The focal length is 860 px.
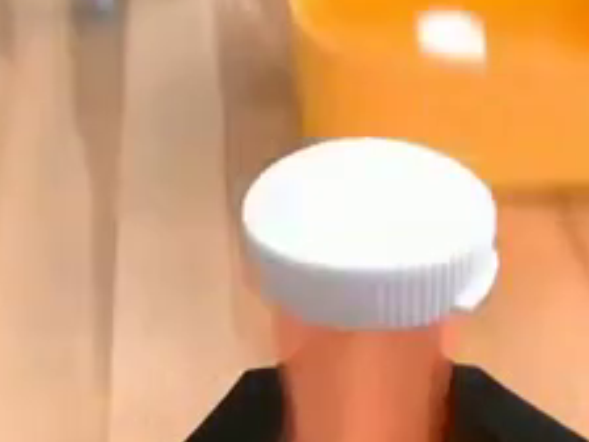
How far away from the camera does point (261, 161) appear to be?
0.371m

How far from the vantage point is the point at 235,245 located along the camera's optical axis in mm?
337

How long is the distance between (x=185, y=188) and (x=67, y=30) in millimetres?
129

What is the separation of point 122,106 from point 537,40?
202mm

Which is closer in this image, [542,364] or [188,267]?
[542,364]

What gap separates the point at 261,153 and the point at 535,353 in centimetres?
14.4

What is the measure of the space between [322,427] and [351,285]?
0.81 inches

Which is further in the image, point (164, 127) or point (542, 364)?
point (164, 127)

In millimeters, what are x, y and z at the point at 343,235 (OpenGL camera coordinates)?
(5, -1, -83)

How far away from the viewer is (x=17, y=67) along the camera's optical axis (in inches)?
16.11

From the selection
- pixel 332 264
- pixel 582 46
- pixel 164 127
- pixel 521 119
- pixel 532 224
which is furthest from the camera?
pixel 582 46

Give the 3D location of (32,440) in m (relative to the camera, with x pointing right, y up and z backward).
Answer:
(-0.084, -0.071, -0.273)

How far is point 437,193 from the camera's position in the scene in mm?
88

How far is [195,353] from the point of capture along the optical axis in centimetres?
29.9

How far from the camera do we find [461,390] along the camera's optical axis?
97 millimetres

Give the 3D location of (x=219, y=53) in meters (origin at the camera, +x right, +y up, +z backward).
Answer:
(-0.036, 0.081, -0.424)

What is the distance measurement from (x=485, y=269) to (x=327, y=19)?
13.82 inches

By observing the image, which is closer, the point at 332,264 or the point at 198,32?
the point at 332,264

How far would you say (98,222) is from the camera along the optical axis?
0.341 metres

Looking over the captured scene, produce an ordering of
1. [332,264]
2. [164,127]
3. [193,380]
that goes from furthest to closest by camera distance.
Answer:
[164,127]
[193,380]
[332,264]

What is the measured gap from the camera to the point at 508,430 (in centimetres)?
8.5

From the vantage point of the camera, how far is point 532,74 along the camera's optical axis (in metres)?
0.301

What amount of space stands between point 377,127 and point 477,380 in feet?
0.738
